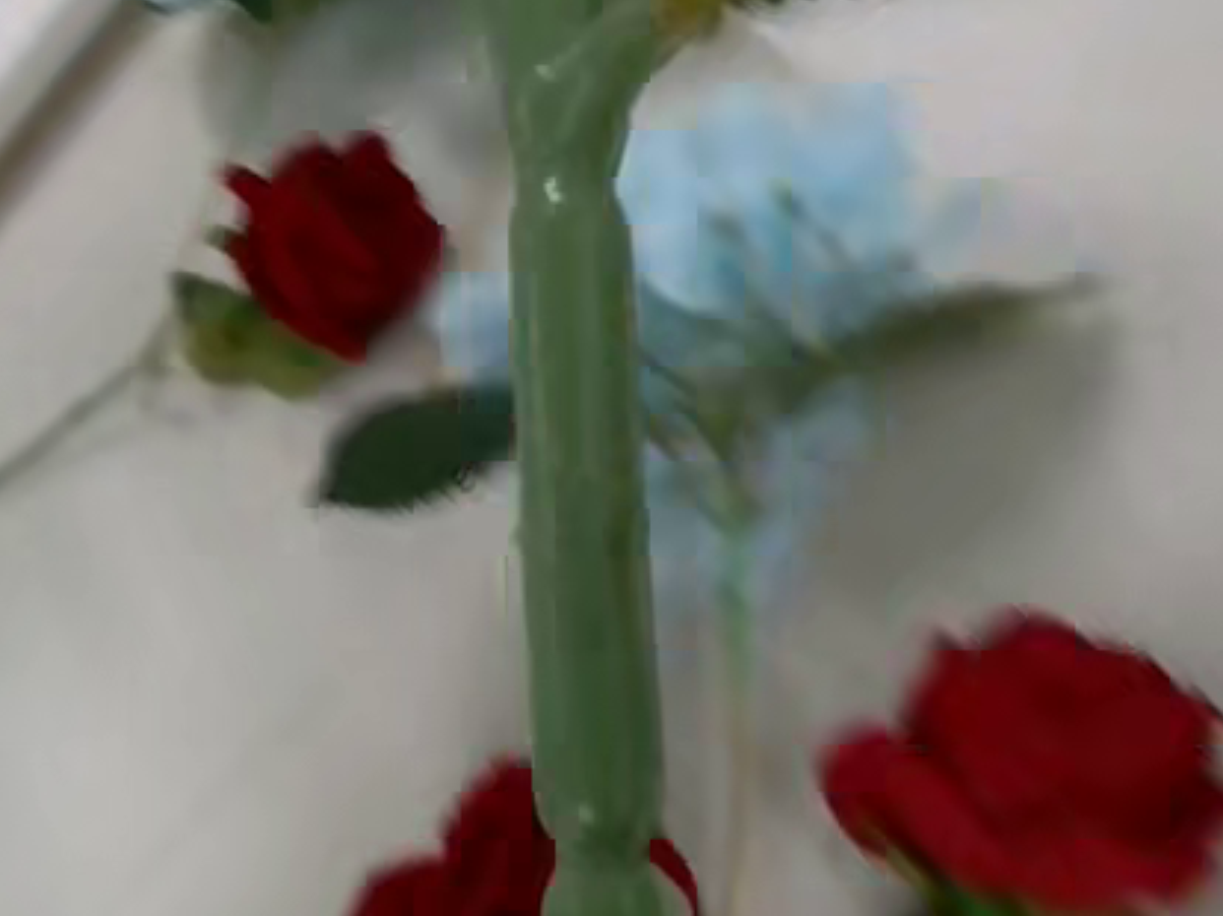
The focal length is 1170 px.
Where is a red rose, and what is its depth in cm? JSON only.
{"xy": [332, 249], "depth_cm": 43.0}
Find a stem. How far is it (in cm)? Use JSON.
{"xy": [155, 350], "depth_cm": 54.8}
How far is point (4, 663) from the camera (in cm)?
51.9
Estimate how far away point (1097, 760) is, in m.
0.240
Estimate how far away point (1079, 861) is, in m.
0.235
